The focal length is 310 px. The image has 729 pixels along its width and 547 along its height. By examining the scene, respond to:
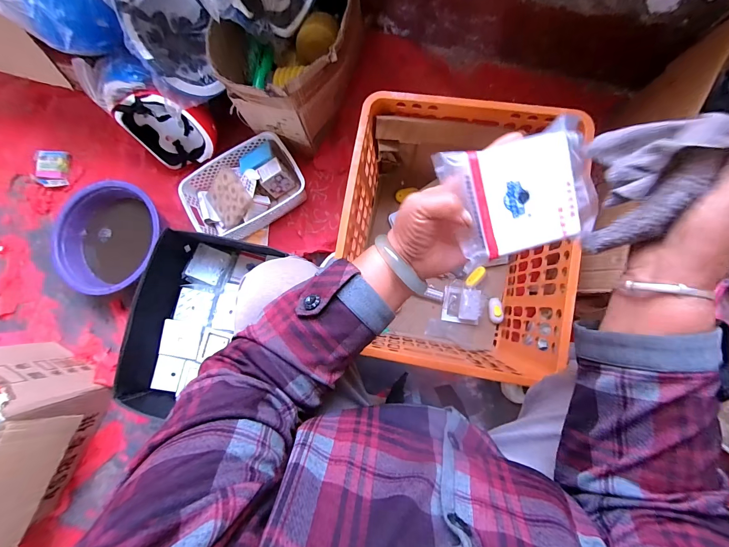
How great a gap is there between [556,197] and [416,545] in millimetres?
283

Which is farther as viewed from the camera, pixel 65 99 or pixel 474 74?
pixel 65 99

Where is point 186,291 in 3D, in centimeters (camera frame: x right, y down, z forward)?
(-45.8, 4.5, 80.9)

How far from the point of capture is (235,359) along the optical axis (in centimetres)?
29.0

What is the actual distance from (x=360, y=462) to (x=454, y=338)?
55.4 centimetres

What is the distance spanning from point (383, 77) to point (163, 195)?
70.9cm

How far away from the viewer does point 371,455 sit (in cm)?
25.8

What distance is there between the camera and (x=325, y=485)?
222 millimetres

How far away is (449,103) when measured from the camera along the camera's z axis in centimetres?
56.2

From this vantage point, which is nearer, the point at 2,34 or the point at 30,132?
the point at 2,34

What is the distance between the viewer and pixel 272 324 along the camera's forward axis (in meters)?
0.306

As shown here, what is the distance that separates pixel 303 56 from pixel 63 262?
0.792m

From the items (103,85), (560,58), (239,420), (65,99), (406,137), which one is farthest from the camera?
(65,99)

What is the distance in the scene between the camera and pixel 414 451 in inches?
10.67

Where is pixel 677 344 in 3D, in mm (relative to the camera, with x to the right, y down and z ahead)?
(242, 55, 244)

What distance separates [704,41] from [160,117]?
3.883 feet

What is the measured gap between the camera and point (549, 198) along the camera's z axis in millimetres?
273

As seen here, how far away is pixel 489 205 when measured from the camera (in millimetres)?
274

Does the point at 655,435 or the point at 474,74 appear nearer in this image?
the point at 655,435

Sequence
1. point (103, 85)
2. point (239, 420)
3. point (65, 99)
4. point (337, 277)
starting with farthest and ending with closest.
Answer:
point (65, 99) > point (103, 85) > point (337, 277) > point (239, 420)

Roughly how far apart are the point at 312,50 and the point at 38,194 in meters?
0.948

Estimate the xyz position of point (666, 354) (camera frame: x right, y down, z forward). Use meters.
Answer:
(0.235, 0.063, 0.245)

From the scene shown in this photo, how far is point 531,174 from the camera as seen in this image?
0.890 feet
